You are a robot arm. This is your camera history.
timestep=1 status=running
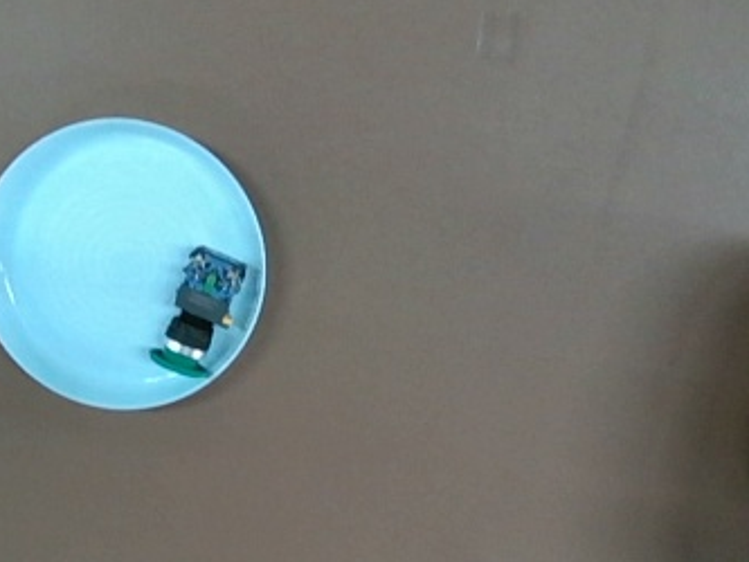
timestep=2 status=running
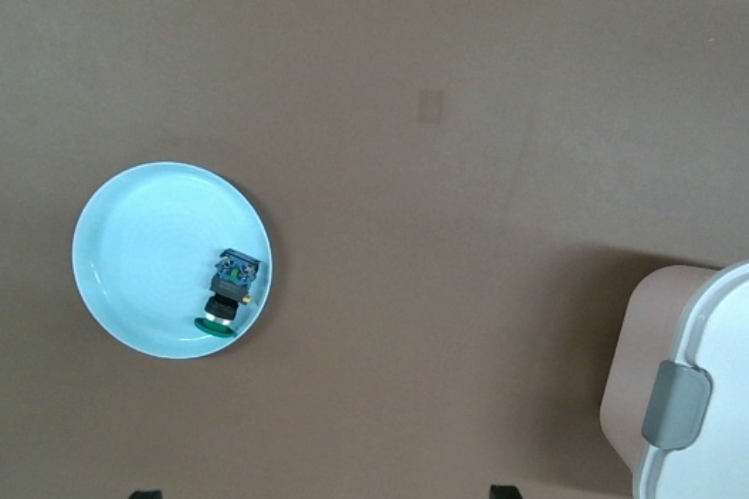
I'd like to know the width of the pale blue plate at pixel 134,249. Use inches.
7.2 inches
